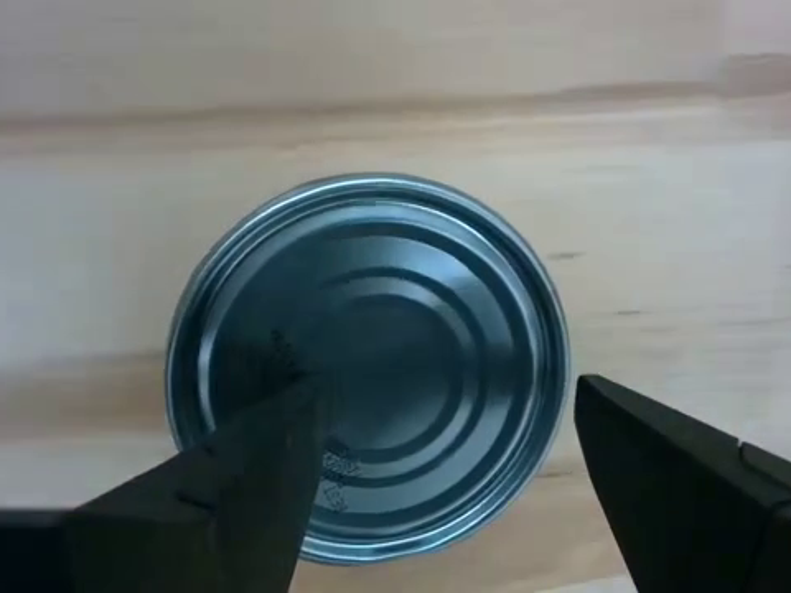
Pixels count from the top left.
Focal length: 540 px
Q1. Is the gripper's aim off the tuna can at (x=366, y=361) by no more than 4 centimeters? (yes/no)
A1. Yes.

